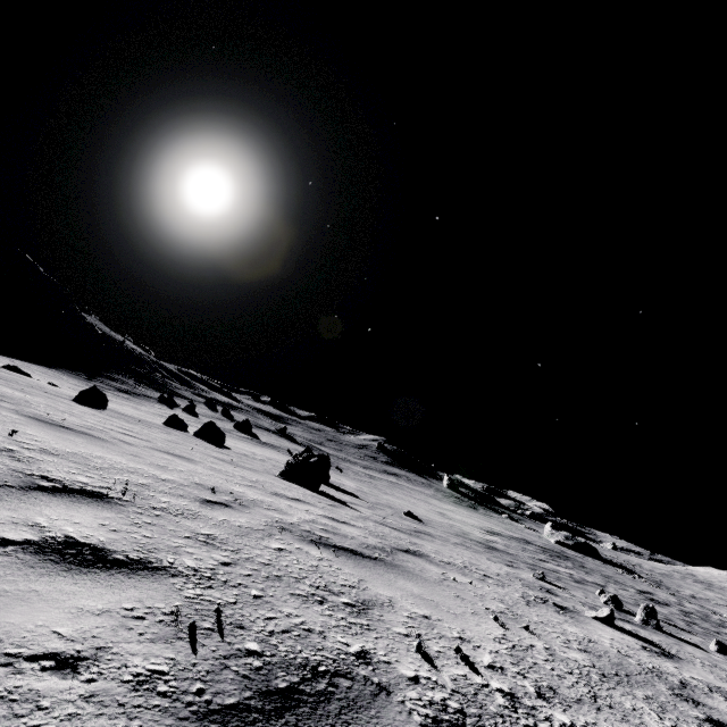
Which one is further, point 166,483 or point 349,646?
point 166,483

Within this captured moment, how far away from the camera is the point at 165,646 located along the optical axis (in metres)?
1.22

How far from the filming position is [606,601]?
305 inches

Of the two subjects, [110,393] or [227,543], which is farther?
[110,393]

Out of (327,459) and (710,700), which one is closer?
(710,700)

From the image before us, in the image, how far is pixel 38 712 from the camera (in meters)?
0.84

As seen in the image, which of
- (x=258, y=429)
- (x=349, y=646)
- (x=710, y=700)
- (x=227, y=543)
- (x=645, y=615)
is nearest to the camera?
(x=349, y=646)

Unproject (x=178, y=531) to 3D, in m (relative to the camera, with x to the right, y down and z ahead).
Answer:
(-1.23, 1.11, 2.42)

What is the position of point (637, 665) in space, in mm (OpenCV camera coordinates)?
(2406, 2645, 3188)

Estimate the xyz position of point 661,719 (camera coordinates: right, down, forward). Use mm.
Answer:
(1756, 2097, 2141)

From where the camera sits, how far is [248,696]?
3.71 feet

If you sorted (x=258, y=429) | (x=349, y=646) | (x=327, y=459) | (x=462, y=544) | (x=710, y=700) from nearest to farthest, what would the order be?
(x=349, y=646) → (x=710, y=700) → (x=462, y=544) → (x=327, y=459) → (x=258, y=429)

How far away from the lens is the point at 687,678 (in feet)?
11.0

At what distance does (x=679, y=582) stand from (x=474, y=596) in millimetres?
75584

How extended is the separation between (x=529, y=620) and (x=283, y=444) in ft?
114

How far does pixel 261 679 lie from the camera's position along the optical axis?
1.23m

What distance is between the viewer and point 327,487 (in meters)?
12.8

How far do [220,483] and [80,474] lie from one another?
2.13 m

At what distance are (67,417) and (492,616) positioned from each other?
666 centimetres

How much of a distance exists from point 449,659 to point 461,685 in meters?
0.25

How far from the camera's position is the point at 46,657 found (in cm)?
101

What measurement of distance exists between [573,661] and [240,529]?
2674mm

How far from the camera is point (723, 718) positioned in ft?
8.39
